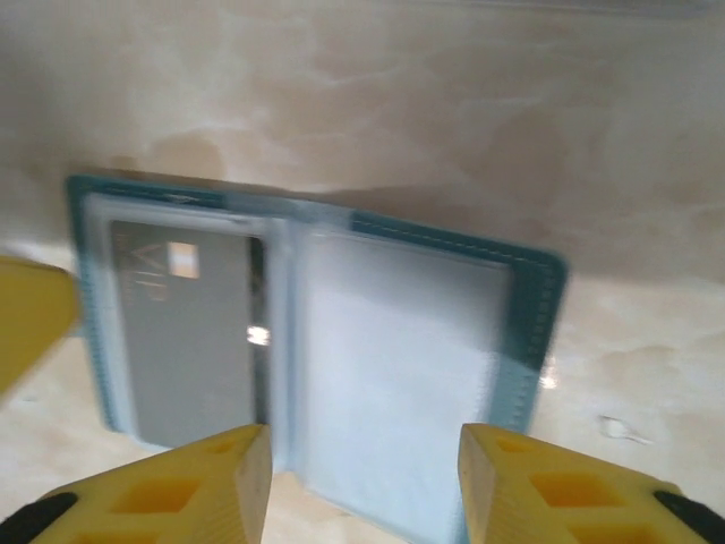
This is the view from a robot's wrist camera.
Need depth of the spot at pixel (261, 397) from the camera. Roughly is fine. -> 15cm
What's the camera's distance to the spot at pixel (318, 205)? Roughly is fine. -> 13cm
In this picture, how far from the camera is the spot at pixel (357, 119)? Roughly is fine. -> 12cm
